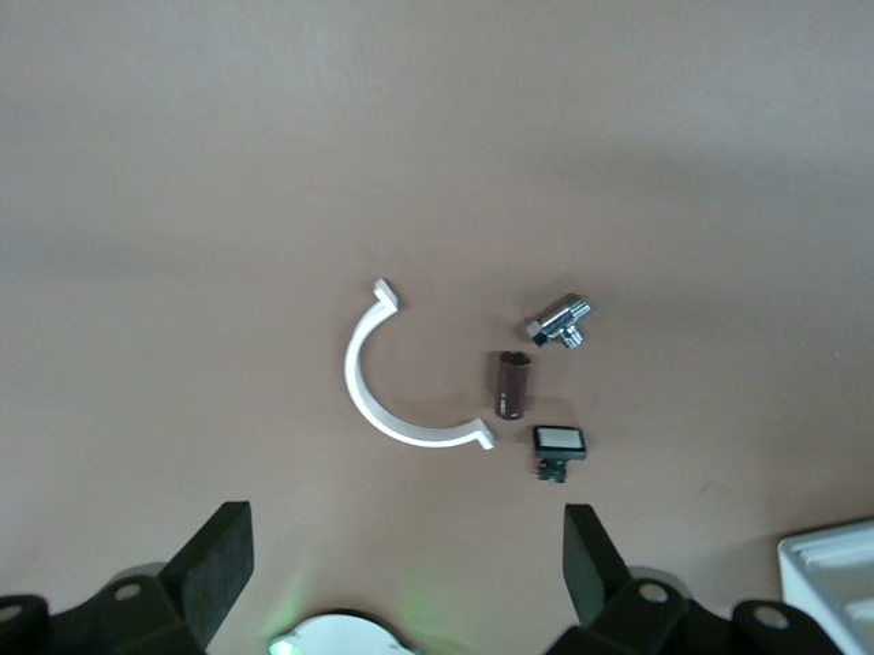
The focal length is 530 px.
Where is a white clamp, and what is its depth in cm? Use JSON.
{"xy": [429, 437], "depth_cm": 53.6}
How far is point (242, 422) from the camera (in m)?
0.556
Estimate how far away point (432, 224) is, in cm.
46.4
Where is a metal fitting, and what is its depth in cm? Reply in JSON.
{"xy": [556, 324], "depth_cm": 47.9}
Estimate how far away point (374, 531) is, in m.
0.608
